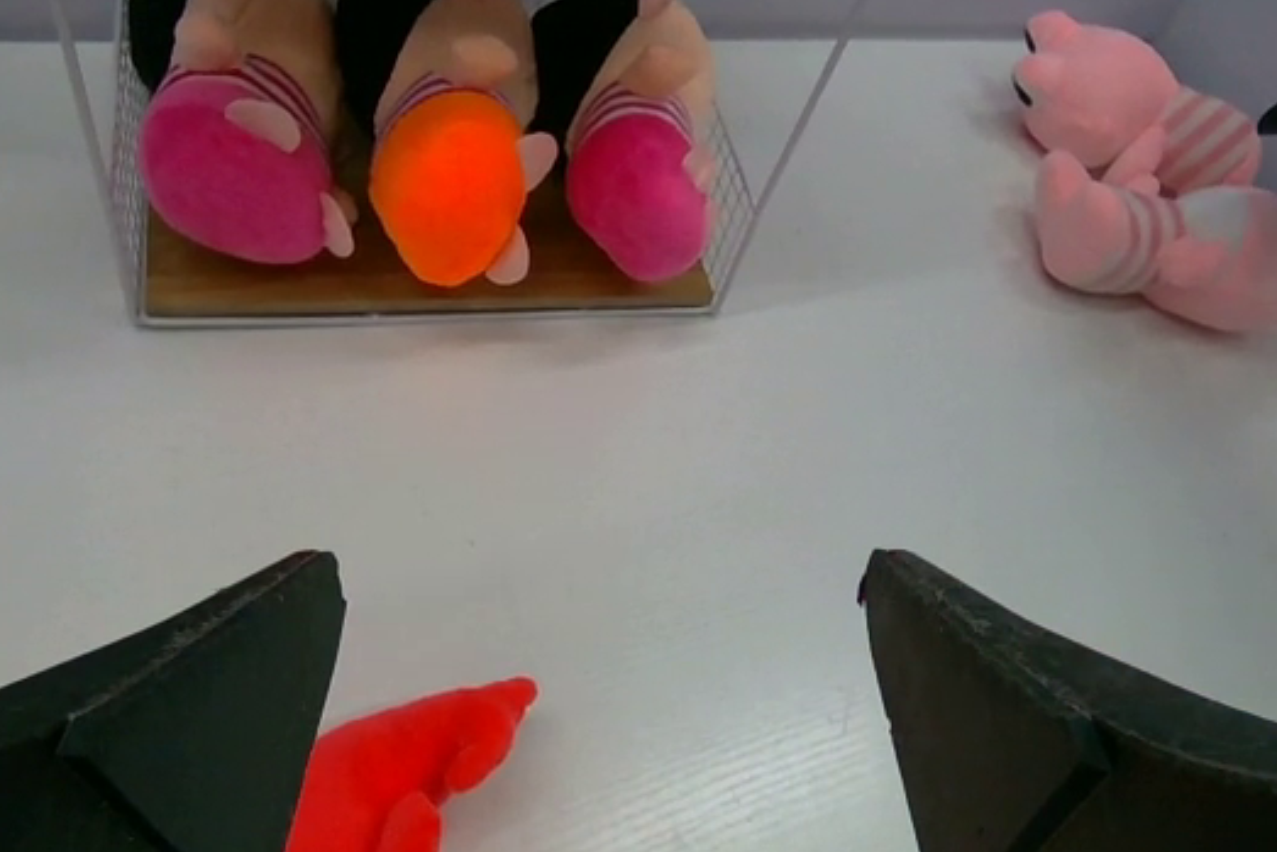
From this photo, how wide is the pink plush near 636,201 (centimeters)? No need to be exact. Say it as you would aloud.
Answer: six centimetres
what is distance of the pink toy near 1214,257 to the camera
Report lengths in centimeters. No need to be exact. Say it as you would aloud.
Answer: fifty-nine centimetres
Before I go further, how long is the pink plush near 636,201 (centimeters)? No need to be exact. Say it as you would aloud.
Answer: eight centimetres
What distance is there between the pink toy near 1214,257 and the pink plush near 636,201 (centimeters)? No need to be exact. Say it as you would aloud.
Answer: thirty-nine centimetres
